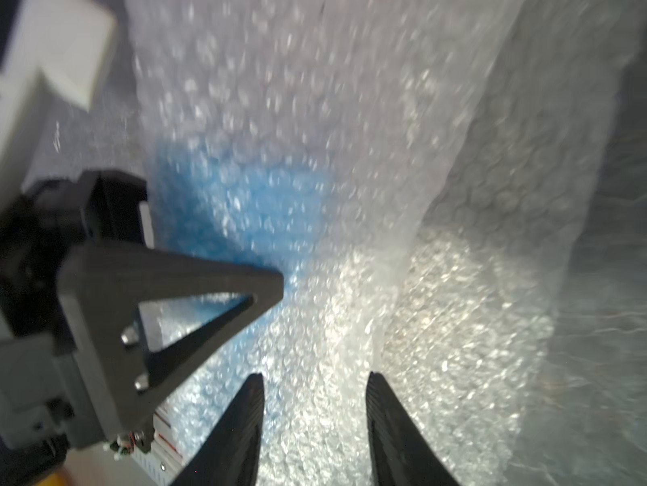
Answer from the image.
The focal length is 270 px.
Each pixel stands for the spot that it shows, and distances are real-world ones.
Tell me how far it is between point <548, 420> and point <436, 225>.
approximately 10.6 centimetres

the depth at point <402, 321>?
approximately 16.9 centimetres

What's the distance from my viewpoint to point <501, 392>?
approximately 15.1 centimetres

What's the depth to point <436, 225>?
approximately 15.0 centimetres

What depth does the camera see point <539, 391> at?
approximately 14.4 centimetres

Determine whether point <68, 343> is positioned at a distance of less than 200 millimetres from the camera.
yes

